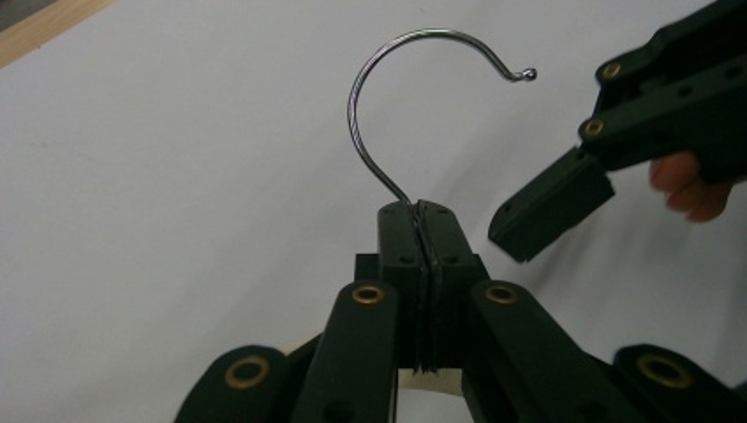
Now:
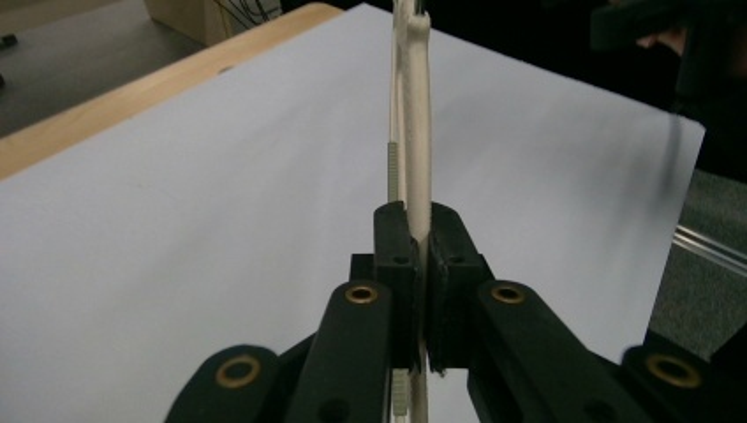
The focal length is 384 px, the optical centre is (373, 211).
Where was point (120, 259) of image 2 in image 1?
[5, 261]
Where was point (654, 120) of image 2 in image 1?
out of view
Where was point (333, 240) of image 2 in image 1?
[323, 210]
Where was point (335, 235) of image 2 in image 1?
[326, 201]
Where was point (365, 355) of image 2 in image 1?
on the gripper
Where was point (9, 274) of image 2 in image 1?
out of view
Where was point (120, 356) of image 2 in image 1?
out of view
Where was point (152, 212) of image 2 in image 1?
[58, 183]
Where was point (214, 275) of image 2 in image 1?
[140, 279]
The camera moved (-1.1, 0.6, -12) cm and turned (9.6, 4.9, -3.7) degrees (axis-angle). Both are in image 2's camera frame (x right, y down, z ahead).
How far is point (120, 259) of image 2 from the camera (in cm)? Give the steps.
Match in image 1: (5, 261)
Lens distortion: small
With the camera's turn undone = (5, 261) rotated by (-9.6, -4.9, 3.7) degrees = (-83, 308)
Shift in x = -83 - 120 = -203 px
Pixels from centre = -83 - 373 = -456 px
Depth = (focal length * move right - pixels from centre * move ahead) / shift = (384 * (-1.1) - (-456) * (-12)) / (-203) = (-422.4 - 5472) / (-203) = -5894.4 / (-203) = 29.0 cm
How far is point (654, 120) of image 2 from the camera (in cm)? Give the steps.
Match in image 1: out of view, so can't triangulate
Estimated depth: about 43.4 cm
